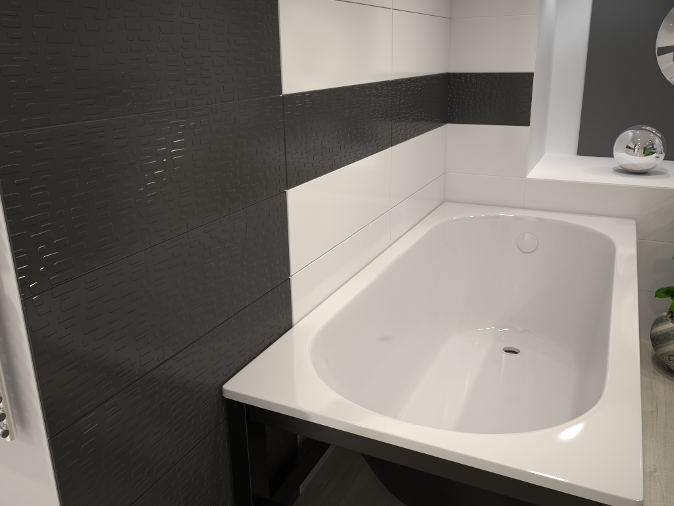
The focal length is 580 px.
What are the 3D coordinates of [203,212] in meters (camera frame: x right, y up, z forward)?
(-0.32, 0.05, 1.41)

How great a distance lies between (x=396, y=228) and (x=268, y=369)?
1.25 metres

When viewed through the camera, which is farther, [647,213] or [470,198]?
[470,198]

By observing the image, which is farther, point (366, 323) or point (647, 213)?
point (647, 213)

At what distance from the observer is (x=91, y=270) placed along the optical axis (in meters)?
1.13

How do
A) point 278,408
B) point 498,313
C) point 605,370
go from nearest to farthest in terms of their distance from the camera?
point 278,408
point 605,370
point 498,313

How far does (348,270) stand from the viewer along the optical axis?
226 centimetres

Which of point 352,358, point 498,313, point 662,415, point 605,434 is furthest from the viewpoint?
point 498,313

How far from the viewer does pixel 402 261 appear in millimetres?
2557

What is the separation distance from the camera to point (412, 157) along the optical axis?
9.22 feet

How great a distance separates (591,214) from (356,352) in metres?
1.70

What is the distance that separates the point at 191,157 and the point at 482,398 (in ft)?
5.99

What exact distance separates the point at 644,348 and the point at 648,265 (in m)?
0.44

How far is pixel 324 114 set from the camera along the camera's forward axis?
1934 millimetres

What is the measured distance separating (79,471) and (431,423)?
62.2 inches

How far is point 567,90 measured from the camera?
3759 millimetres

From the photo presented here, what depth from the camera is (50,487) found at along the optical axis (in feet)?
3.68

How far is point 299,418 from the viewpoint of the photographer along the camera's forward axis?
1.46 metres

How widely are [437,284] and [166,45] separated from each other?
2.09 metres

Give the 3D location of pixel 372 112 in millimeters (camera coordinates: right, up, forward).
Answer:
(142, 479, 2301)

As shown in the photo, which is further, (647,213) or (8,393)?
(647,213)

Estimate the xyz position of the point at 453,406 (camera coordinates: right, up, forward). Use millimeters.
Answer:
(505, -749, 2537)

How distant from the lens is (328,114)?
6.43ft
